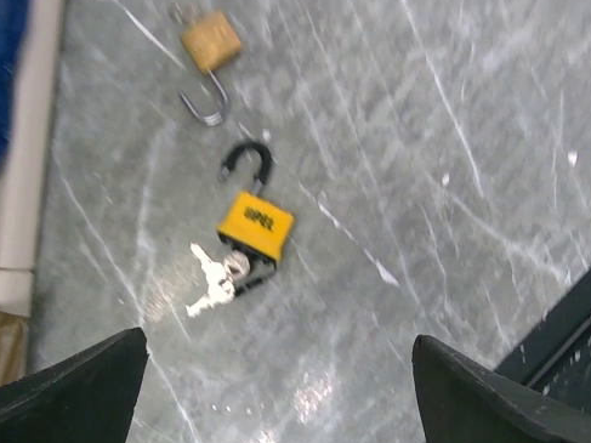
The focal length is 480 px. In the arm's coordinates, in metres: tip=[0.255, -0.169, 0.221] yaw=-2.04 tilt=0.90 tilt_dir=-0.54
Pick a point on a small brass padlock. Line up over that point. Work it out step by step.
Small brass padlock: at (256, 228)
Going straight down, the gripper lands at: (268, 314)
Gap right in the picture ≈ -0.008 m
Gap up in the picture ≈ 0.061 m
Picture right, in the arm's axes = (cos(yaw), sin(yaw)) = (cos(-2.04), sin(-2.04)) = (-0.452, -0.892)
Picture up, in the arm's axes = (-sin(yaw), cos(yaw)) = (0.892, -0.452)
Move = gap right · picture right + gap up · picture up = -0.008 · (-0.452, -0.892) + 0.061 · (0.892, -0.452) = (0.058, -0.020) m
Target = tip + move = (0.255, -0.169) + (0.058, -0.020) = (0.313, -0.189) m
Length of the move = √(0.058² + (-0.020)²) = 0.061 m
Lined up before the move (within 0.02 m)? 0.061 ≥ 0.02, so no
